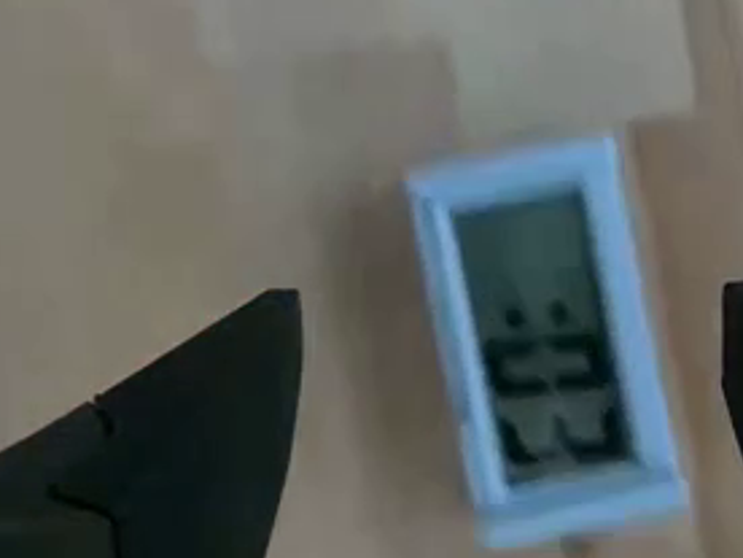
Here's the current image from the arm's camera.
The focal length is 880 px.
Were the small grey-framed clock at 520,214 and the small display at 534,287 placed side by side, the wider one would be the small grey-framed clock.
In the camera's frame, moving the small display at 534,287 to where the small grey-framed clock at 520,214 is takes 0.2 cm to the left, 1.3 cm up and 0.1 cm forward.
